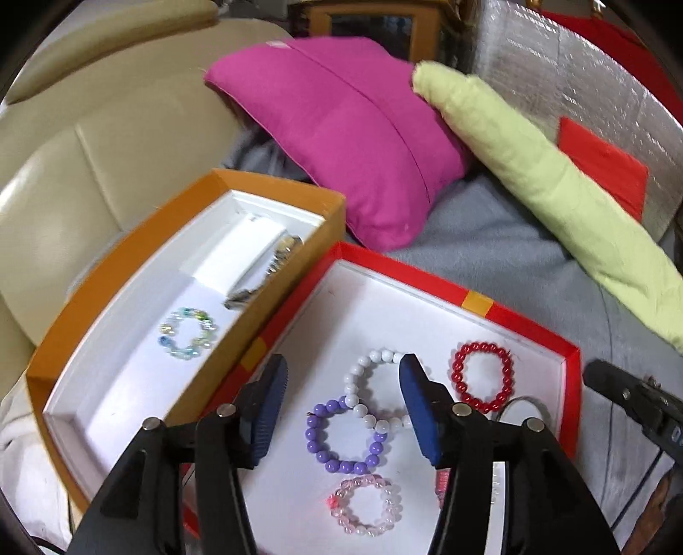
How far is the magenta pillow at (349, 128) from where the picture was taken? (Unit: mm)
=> 251 mm
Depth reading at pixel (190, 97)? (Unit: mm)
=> 269 mm
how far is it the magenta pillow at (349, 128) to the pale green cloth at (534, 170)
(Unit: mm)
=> 253 mm
